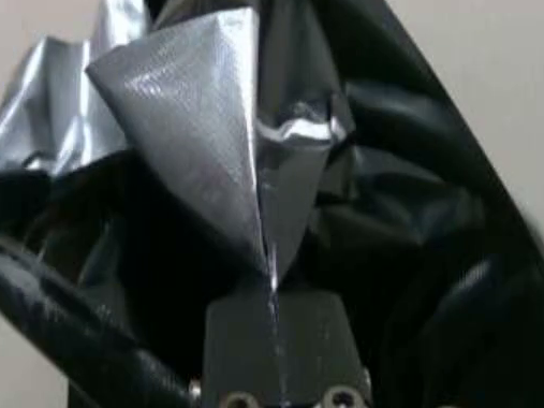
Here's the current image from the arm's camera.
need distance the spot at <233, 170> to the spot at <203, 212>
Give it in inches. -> 0.5 in
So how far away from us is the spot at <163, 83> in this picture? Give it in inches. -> 6.2 in
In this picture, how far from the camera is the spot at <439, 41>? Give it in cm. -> 34.0 cm
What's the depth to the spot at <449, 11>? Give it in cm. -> 33.7 cm
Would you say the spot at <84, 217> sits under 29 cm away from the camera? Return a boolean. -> True
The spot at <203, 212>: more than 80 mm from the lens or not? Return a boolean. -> True
